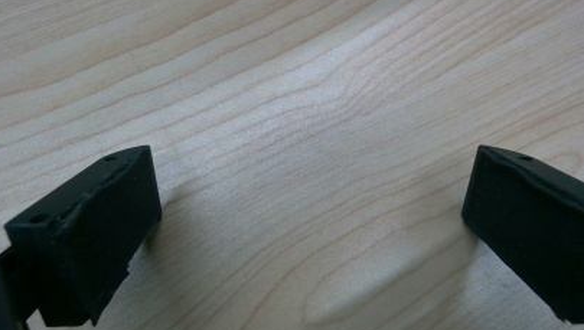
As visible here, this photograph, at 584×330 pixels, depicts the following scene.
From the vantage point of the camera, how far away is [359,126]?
0.107 meters

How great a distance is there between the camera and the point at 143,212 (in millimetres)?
76

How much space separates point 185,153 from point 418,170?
7.6cm

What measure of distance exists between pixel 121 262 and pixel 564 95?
0.151m

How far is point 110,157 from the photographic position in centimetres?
7.6

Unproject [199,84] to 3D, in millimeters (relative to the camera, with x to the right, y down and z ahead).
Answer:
(-33, -29, 111)

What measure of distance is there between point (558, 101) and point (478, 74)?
0.029m

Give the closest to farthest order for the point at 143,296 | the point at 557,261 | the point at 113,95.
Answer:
the point at 557,261, the point at 143,296, the point at 113,95

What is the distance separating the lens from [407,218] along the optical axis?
3.76 inches

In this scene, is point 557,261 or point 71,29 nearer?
point 557,261

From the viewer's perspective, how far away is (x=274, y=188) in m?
0.098

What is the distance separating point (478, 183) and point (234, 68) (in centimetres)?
8.7

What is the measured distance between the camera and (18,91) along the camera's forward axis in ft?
0.356

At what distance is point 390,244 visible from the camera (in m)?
0.093

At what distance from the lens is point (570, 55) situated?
0.121 meters

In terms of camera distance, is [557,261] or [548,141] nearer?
[557,261]

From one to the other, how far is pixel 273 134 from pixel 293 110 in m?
0.012

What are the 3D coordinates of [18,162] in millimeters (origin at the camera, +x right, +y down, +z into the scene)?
(-87, -1, 99)

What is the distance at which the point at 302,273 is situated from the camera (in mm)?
89

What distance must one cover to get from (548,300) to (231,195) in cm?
8.1

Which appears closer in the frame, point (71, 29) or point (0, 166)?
point (0, 166)

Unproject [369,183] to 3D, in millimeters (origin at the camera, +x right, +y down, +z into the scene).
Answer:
(25, 6, 99)

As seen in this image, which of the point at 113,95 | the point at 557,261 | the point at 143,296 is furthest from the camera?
the point at 113,95
